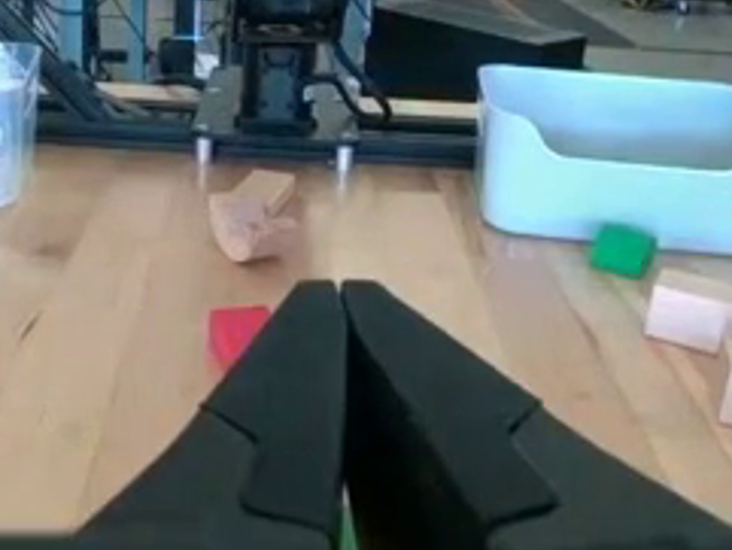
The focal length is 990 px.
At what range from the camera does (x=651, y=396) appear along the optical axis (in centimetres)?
49.3

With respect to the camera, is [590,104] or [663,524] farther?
[590,104]

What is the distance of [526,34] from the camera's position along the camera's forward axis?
8.812 ft

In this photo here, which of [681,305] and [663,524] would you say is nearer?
[663,524]

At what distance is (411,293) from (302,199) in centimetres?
15.1

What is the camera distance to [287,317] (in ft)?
0.315

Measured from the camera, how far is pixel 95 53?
6.485ft

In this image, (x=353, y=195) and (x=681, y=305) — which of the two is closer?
(x=681, y=305)

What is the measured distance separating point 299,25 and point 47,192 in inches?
9.32

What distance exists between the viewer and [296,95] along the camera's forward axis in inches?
30.09

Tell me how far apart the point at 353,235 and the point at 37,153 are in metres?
0.264

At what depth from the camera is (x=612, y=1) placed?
17.321 feet

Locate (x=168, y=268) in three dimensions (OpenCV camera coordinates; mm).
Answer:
(-116, -4, 566)

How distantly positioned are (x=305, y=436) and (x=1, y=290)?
49.2 cm

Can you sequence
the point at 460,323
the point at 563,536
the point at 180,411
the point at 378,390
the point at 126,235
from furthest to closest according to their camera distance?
1. the point at 126,235
2. the point at 460,323
3. the point at 180,411
4. the point at 378,390
5. the point at 563,536

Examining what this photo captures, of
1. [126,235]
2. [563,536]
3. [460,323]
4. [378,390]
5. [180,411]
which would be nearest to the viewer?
[563,536]

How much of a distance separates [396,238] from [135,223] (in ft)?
0.553

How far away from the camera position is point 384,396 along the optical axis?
0.085 m

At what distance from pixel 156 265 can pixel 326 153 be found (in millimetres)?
228

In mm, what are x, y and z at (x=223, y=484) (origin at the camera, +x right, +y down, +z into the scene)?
(-9, 13, 64)

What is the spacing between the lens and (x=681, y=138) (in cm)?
76.0

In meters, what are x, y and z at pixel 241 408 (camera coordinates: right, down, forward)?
(-0.010, 0.010, 0.076)

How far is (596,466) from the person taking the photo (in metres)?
0.070
